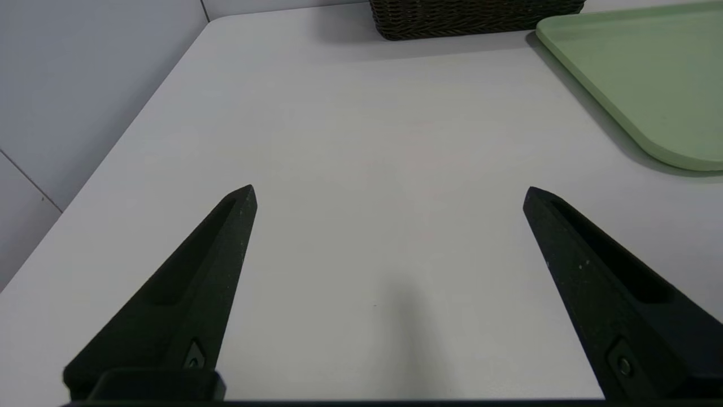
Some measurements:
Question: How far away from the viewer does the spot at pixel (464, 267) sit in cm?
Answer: 20.9 cm

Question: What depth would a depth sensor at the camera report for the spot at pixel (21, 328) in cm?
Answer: 20.8 cm

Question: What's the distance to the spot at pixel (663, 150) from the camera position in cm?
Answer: 24.3 cm

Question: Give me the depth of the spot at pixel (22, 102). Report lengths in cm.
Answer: 27.3 cm

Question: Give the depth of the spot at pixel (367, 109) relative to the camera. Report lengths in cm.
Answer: 33.7 cm

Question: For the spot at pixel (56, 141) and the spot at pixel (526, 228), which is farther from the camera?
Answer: the spot at pixel (56, 141)

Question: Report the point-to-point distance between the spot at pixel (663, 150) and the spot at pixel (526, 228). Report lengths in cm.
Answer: 11.7 cm

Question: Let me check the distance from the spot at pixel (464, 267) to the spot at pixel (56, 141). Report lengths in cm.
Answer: 33.7 cm

